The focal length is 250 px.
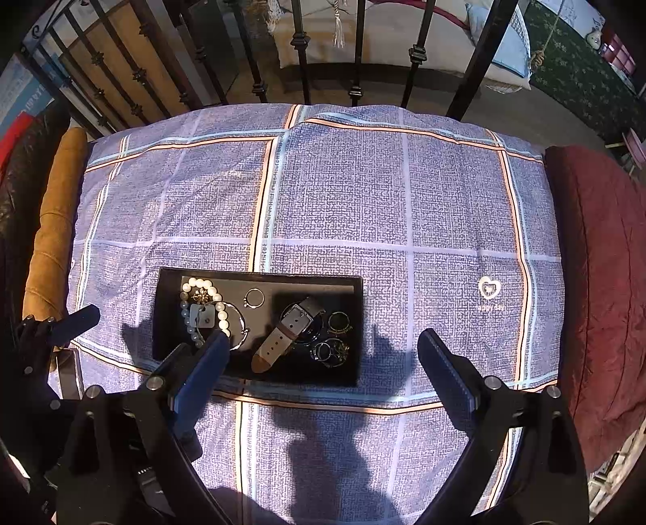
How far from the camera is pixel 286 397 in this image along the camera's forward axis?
8.41 inches

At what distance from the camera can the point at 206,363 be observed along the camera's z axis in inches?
3.50

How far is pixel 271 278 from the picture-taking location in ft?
0.735

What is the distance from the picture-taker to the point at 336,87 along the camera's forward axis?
2.980ft

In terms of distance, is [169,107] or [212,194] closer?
[212,194]

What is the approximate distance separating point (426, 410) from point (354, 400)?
77 millimetres

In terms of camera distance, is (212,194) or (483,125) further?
(483,125)

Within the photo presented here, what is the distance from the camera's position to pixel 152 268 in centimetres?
24.9

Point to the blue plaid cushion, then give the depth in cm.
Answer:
[404,194], 25.6 cm

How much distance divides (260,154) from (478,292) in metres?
0.286

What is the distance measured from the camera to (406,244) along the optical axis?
24.6 cm

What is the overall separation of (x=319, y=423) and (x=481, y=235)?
0.864 feet

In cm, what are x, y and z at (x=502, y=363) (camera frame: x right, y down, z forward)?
(19.9, 11.3, 20.4)

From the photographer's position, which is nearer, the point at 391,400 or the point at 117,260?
the point at 391,400

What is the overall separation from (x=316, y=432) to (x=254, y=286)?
0.526 ft

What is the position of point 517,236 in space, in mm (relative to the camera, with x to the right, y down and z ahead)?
(236, -30, 230)

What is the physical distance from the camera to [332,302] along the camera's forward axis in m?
0.236

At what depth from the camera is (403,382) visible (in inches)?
8.24
